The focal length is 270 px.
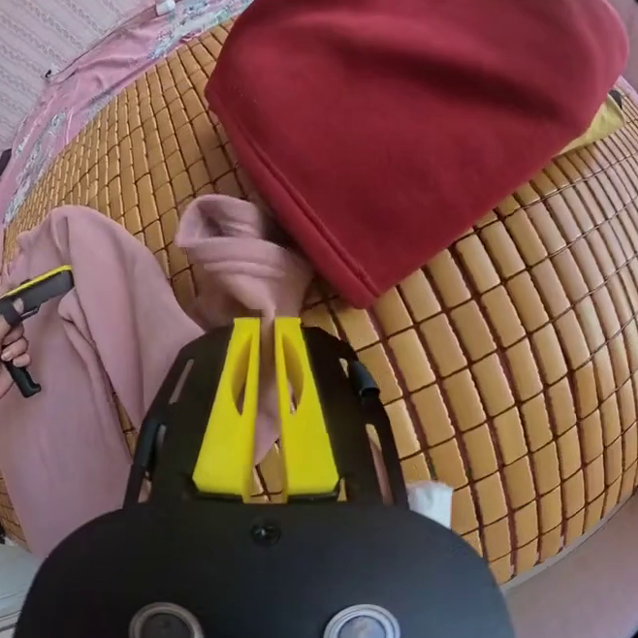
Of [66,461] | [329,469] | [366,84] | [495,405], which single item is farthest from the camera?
[66,461]

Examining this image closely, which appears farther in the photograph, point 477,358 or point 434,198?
point 477,358

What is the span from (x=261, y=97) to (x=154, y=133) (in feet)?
0.764

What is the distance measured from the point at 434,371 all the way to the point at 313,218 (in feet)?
0.383

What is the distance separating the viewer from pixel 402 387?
0.547 feet

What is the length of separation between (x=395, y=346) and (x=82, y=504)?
37.9 centimetres

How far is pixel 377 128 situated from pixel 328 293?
105mm

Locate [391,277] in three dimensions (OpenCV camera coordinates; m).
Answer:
(0.040, -0.022, 0.148)

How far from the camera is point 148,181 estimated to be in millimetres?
235

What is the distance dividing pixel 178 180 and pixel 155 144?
0.090 m

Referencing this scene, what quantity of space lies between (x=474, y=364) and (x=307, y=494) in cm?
14.5

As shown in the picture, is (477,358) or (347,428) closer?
(347,428)

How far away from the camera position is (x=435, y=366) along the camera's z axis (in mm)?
165

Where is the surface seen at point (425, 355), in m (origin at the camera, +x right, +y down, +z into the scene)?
(0.068, 0.022, 0.167)

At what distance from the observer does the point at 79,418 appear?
0.206 meters

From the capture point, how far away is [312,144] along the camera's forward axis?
4.89 inches

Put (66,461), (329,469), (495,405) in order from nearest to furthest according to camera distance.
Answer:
(329,469) → (495,405) → (66,461)

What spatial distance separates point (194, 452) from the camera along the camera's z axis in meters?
0.060

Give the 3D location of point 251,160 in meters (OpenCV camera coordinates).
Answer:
(-0.035, -0.091, 0.136)

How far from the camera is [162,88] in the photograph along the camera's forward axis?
0.267m

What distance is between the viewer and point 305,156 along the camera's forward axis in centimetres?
12.6

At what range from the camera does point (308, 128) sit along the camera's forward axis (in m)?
0.123

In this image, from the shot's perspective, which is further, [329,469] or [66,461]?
[66,461]
